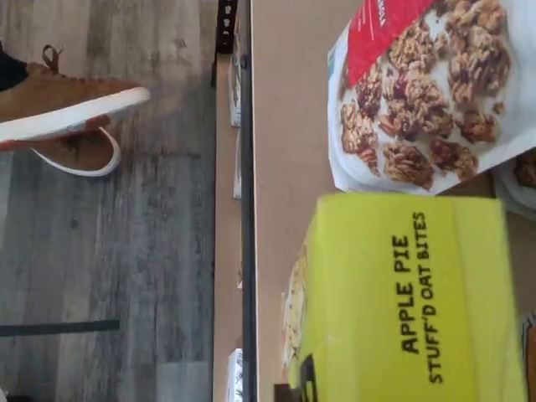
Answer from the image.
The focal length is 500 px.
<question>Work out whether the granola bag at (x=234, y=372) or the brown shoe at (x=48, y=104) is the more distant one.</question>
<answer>It would be the brown shoe.</answer>
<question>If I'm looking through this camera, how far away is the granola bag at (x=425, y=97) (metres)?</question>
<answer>The depth is 0.218 m.</answer>
